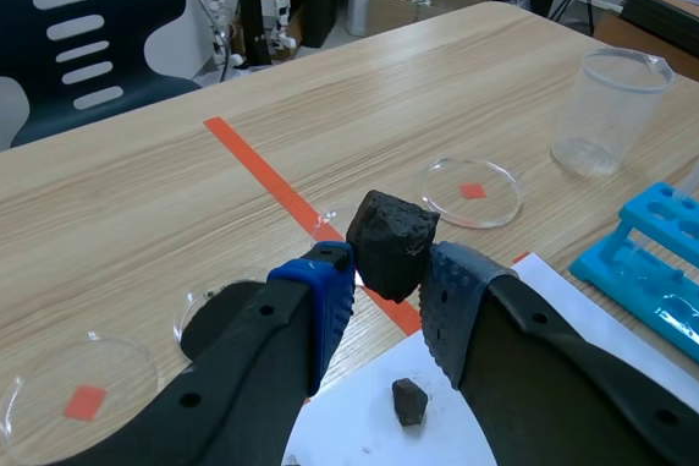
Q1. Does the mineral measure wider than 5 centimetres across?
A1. no

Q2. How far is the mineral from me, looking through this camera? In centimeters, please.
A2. about 14.0 centimetres

